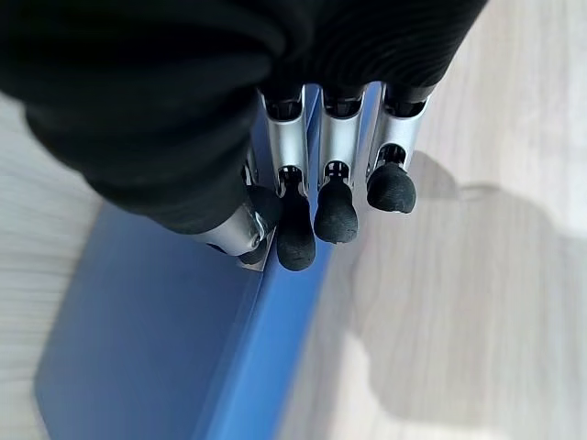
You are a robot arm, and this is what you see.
Let me know whether the surface at (x=288, y=324) is farther from the camera than 0.1 metres.
[A] No
[B] Yes
[B] Yes
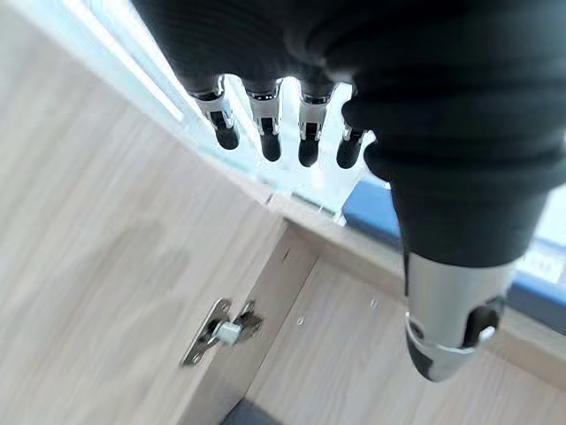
Let me know whether the surface at (x=391, y=154) is farther from the camera than 0.03 metres.
[A] No
[B] Yes
[B] Yes
